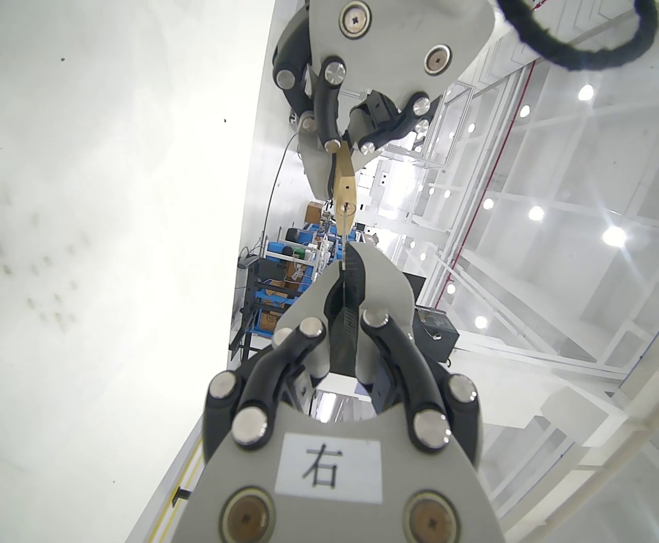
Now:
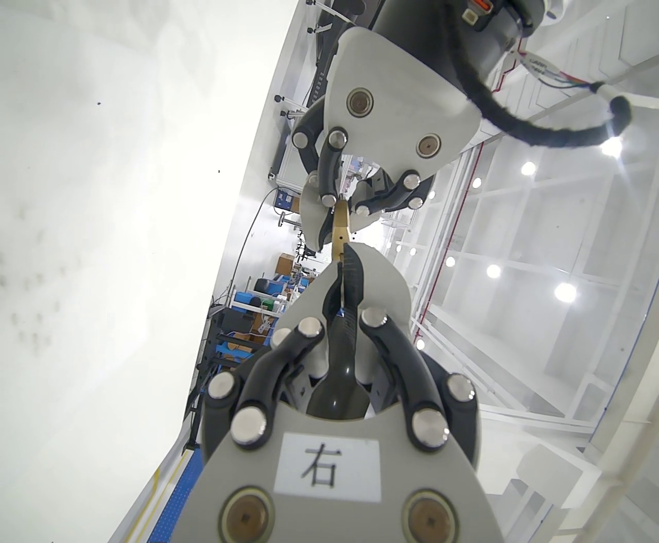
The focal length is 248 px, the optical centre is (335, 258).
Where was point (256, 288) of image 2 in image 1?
[287, 237]
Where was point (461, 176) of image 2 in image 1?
[507, 103]
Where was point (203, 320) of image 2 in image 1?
[231, 278]
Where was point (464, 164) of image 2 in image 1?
[511, 89]
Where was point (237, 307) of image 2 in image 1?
[271, 257]
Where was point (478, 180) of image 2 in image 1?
[526, 108]
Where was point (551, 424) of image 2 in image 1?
[581, 368]
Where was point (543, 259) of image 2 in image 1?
[595, 199]
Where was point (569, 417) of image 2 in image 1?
[601, 362]
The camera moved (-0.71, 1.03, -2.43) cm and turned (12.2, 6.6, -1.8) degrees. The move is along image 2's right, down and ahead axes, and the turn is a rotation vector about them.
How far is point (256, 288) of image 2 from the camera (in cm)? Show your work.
Match in image 1: (287, 237)
Lens distortion: small
Without the rotation = (287, 237) rotated by (-12.2, -6.6, 1.8) degrees = (256, 288)
Parallax in x = 256 - 256 = 0 px, too small to triangulate
Estimated depth ≈ 440.2 cm
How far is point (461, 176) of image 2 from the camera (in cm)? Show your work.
Match in image 1: (507, 103)
Lens distortion: too large to triangulate
Estimated depth ≈ 716.7 cm
